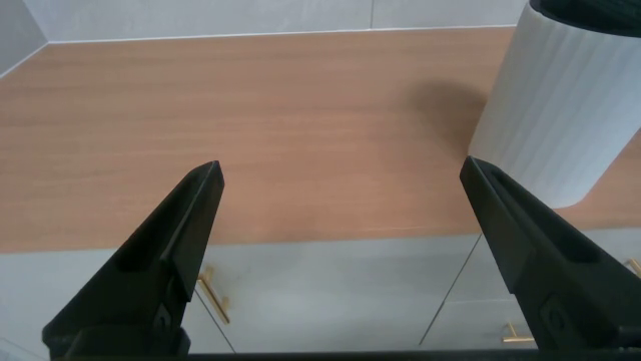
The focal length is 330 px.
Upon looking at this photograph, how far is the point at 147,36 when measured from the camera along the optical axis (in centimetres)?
76.1

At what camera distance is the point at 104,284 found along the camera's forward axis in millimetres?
73

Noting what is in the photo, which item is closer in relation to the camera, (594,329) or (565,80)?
(594,329)

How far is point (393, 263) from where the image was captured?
424 mm

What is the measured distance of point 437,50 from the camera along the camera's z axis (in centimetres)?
67.9

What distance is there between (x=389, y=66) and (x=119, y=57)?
558mm

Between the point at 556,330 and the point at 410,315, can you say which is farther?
the point at 410,315

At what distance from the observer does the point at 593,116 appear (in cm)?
28.7

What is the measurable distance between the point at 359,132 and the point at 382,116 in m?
0.058

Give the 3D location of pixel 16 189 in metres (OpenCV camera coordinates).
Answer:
(-0.381, 0.005, 0.394)

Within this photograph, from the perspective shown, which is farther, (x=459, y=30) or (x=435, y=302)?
(x=459, y=30)

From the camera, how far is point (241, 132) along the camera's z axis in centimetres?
46.9

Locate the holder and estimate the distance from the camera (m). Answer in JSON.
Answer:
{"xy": [562, 110], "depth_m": 0.297}

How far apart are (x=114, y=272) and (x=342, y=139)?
1.302 ft

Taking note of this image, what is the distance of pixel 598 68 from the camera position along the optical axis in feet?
0.865

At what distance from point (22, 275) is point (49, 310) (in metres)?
0.128

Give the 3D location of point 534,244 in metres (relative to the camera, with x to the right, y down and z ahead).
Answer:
(0.058, 0.016, 0.085)

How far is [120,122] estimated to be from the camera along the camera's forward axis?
491mm
